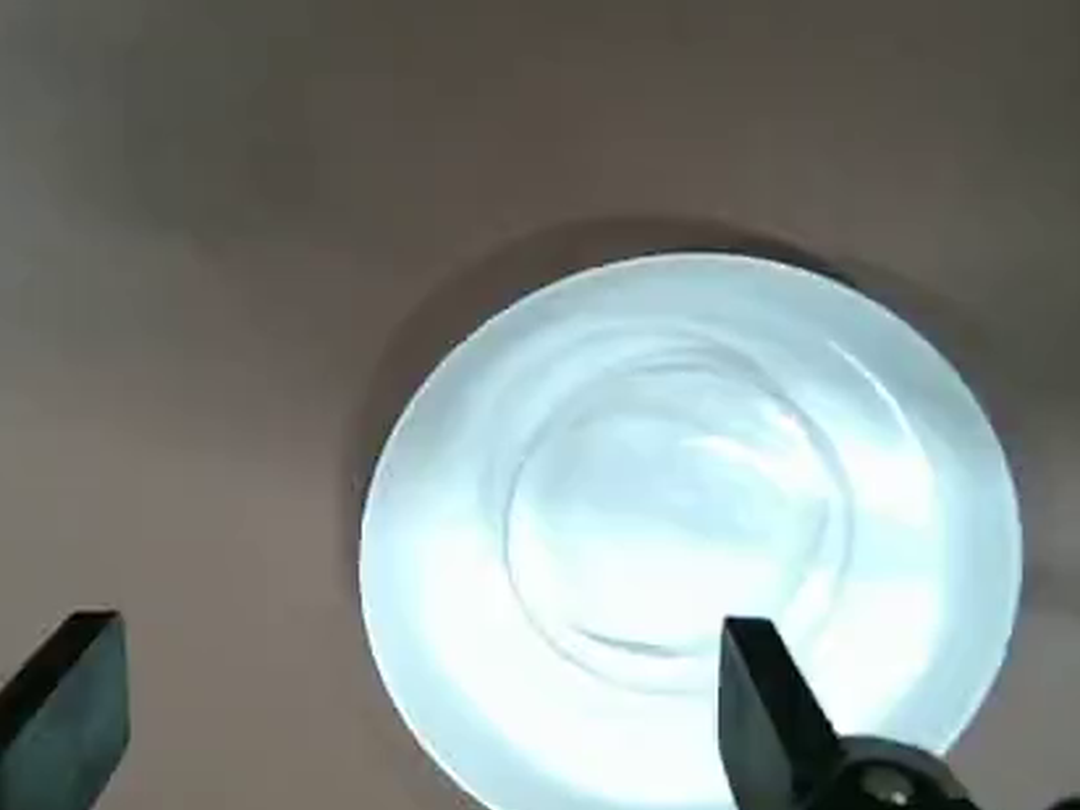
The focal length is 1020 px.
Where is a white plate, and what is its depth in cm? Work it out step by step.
Position in the image: (677, 444)
Edge pixels: (388, 692), (977, 405)
Size in the image = sqrt((977 - 388)^2 + (692 - 405)^2) = 655 px
Actual size: about 18.8 cm
Depth = focal length * actual size / size in the image = 1020 * 18.8 / 655 = 29.3 cm
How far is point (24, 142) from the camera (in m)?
0.297
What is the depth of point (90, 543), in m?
0.318
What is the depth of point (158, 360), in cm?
30.7
